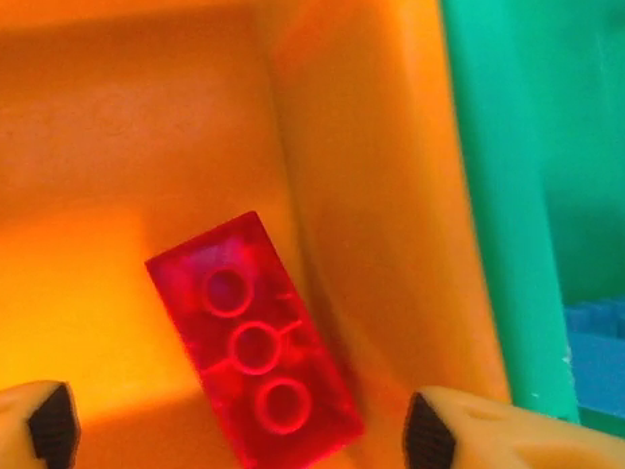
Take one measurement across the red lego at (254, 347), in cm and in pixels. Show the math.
True span ≈ 6.5 cm
Edges: (199, 236), (312, 463)
Span in pixels = √((312 − 199)² + (463 − 236)²) = 254 px
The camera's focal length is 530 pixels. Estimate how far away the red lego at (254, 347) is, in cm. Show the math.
Depth = focal length × true span ÷ span in pixels = 530 × 6.5 ÷ 254 = 13.6 cm
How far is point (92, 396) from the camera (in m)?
0.156
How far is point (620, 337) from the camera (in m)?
0.160
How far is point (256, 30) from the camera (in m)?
0.164
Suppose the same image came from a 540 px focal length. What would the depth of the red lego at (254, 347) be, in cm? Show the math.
Depth = focal length × true span ÷ span in pixels = 540 × 6.5 ÷ 254 = 13.8 cm
